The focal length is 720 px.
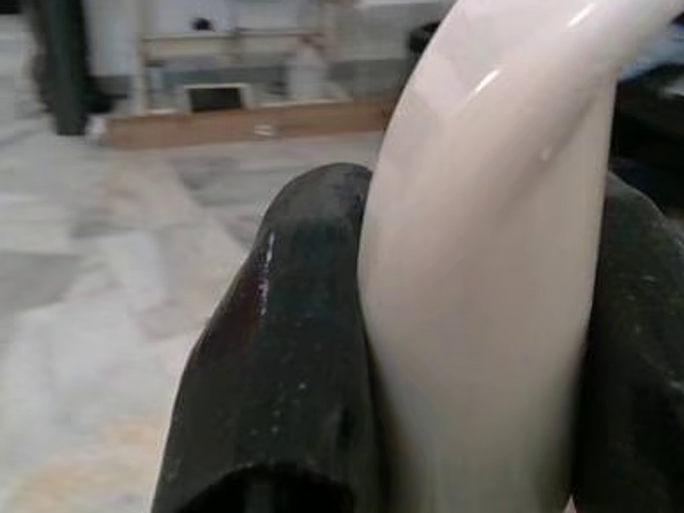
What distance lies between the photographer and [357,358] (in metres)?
0.062

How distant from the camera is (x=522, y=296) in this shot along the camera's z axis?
0.058 metres

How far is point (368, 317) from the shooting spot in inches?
2.50

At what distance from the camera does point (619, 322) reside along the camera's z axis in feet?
0.201

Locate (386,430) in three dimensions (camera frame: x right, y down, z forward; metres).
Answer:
(0.004, 0.016, 0.067)

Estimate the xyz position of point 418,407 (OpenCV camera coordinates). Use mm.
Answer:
(7, 13, 64)

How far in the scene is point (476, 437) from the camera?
64 mm

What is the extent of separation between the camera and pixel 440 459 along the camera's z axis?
66 millimetres

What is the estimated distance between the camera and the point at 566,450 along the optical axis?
6.8 cm

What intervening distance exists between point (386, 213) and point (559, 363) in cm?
2.0

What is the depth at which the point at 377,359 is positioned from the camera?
0.064 metres

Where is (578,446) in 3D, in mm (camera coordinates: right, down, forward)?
(22, 18, 69)

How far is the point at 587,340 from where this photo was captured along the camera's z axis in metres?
0.064
